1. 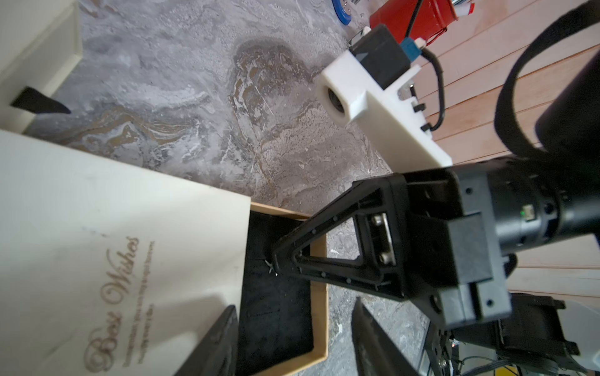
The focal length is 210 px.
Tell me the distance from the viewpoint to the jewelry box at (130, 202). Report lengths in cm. Maybe 8.0 cm.
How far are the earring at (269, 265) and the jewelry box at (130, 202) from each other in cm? It comes to 8.1 cm.
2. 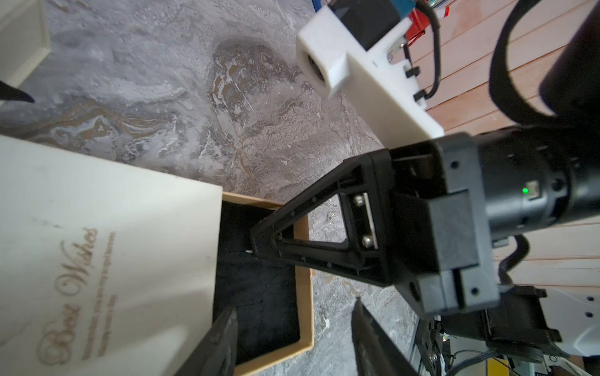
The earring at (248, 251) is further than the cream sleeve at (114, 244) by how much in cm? 5.4 cm.
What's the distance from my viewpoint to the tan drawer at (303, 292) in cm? 14.9 cm, roughly.
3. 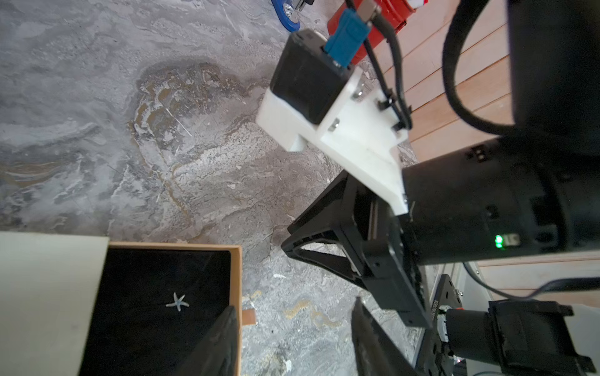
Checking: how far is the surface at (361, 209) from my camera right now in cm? It's about 12.3 cm away.
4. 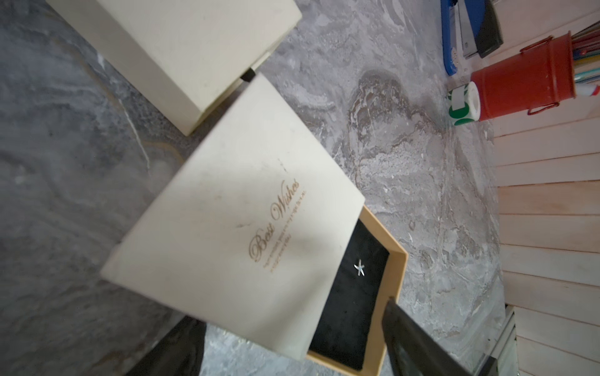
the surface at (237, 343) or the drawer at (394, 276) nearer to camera Should be the surface at (237, 343).
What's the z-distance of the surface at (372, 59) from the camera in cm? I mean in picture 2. 9.7 cm or so.
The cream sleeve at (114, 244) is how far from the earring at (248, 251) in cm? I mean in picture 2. About 6.9 cm, straight-line.
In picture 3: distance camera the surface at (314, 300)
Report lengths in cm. About 20.3 cm from the camera.
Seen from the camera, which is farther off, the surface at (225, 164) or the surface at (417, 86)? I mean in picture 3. The surface at (417, 86) is further away.
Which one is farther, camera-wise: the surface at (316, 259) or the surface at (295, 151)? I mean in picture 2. I think the surface at (295, 151).
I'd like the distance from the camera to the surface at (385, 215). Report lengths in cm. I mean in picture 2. 9.9 cm from the camera.
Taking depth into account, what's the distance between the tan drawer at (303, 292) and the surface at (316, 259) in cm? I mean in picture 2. My estimate is 4.7 cm.
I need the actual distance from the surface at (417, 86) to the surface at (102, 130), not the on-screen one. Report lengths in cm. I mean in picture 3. Around 58.8 cm, point to point.
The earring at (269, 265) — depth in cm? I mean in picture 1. I'd say 13.3 cm.
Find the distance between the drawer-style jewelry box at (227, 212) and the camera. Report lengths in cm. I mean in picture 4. Roughly 8.0 cm from the viewpoint.
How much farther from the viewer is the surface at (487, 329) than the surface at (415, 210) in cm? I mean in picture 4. The surface at (487, 329) is farther by 14.3 cm.
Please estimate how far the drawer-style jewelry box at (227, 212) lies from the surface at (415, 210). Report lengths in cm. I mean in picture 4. Just about 23.0 cm.
